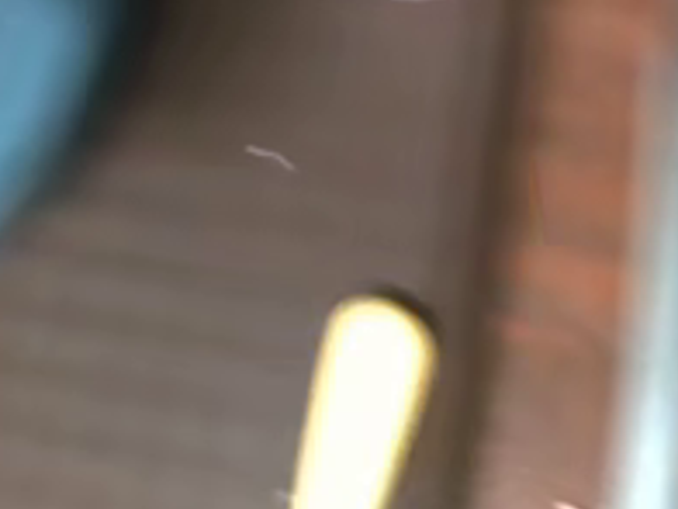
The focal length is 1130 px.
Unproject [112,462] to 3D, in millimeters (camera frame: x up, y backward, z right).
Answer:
(-59, -322, -65)

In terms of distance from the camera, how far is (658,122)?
0.287 metres

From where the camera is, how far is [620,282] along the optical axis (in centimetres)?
28.6

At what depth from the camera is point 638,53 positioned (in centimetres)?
29.1

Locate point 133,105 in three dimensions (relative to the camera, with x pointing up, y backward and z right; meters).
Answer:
(0.045, -0.333, -0.062)

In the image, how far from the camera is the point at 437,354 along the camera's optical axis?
0.296 m

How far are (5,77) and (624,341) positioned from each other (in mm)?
201

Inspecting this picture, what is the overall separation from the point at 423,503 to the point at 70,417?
0.352 feet

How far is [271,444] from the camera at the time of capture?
0.308m

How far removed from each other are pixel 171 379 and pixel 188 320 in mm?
17

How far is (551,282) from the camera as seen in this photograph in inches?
11.45

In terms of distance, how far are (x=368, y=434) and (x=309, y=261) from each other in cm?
5.0

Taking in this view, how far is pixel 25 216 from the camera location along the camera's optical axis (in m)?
0.340

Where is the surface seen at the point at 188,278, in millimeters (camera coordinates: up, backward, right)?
(-7, -322, -43)

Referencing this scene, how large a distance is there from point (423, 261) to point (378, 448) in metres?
0.050

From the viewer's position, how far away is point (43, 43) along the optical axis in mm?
342

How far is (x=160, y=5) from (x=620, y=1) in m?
0.134

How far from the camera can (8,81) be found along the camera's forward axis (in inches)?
13.58
